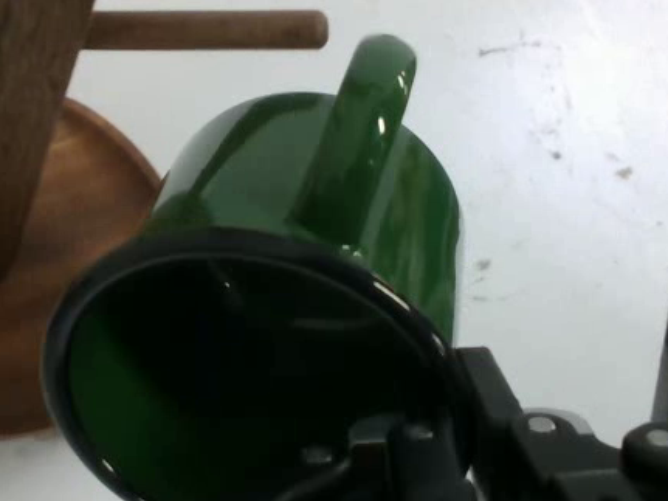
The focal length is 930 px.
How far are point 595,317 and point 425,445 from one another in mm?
347

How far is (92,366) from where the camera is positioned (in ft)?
0.673

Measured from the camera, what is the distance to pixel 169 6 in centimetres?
43.6

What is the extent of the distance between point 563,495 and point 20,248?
9.92 inches

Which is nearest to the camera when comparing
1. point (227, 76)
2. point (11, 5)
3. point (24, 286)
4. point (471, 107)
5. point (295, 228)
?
point (295, 228)

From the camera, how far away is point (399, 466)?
0.450ft

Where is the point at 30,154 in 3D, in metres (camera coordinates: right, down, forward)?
(-0.082, -0.026, 0.251)

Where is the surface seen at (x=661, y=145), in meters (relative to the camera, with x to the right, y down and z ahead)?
(0.190, -0.061, 0.564)

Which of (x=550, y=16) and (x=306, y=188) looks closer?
(x=306, y=188)

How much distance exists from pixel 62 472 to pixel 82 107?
13.8 centimetres

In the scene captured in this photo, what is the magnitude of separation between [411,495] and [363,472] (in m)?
0.026

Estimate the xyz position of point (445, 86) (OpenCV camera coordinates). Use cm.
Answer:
(5.8, -8.6, 50.0)

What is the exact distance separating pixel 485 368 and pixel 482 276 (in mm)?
269

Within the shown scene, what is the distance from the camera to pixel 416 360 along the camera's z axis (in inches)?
6.93

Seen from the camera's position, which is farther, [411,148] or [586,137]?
[586,137]

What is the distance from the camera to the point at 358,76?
18.8 cm

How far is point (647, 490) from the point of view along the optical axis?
14.4 centimetres

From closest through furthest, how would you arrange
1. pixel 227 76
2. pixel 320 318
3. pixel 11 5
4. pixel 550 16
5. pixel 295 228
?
1. pixel 295 228
2. pixel 11 5
3. pixel 320 318
4. pixel 227 76
5. pixel 550 16

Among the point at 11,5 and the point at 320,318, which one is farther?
the point at 320,318

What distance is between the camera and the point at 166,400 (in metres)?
0.226

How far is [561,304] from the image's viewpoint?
1.524ft

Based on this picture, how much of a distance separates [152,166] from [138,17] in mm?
142

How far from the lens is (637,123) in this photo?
1.846 feet
